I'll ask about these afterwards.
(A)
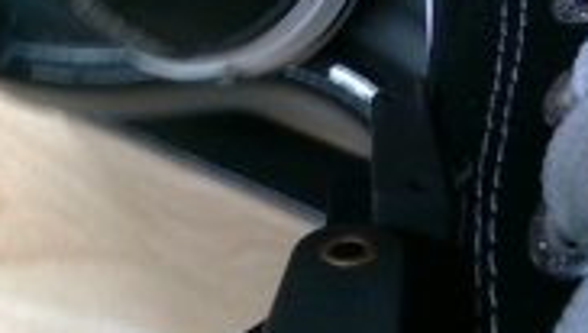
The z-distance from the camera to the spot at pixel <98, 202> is 30cm.
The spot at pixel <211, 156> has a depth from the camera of 29cm.
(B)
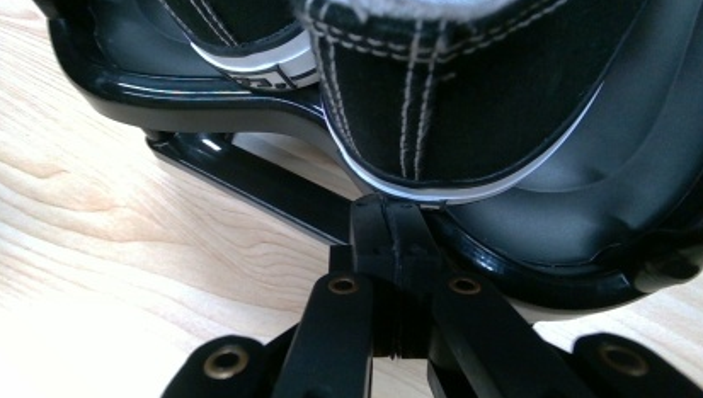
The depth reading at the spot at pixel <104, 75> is 15cm.
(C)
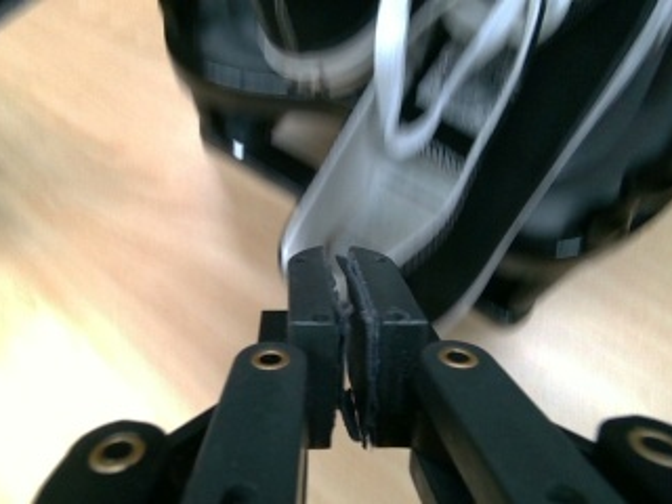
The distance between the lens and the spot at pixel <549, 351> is 29cm.
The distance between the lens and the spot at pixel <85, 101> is 38cm.
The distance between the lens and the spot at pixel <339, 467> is 26cm.
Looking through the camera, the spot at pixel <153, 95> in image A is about 20cm away.
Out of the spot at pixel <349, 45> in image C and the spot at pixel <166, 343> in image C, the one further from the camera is the spot at pixel <166, 343> in image C.
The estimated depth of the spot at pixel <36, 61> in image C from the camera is 40cm.
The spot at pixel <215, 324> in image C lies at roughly 30cm from the camera.
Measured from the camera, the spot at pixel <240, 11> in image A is 14cm away.
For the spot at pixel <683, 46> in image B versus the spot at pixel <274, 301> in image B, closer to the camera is the spot at pixel <683, 46> in image B.
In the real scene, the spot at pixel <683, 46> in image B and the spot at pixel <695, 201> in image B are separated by 5cm, point to point.
